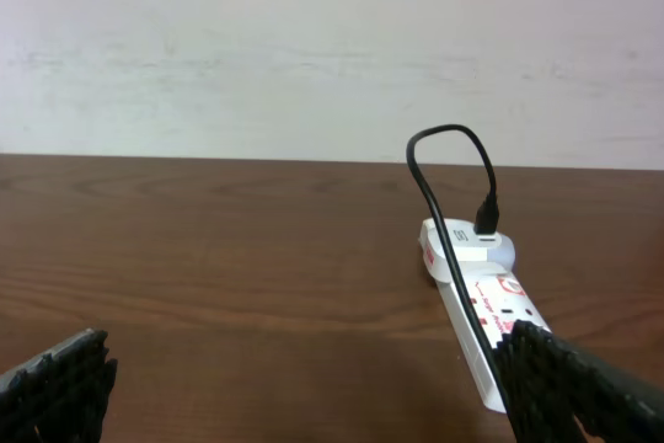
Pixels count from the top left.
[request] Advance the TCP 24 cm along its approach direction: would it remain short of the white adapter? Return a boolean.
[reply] False
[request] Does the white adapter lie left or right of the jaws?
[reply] Right.
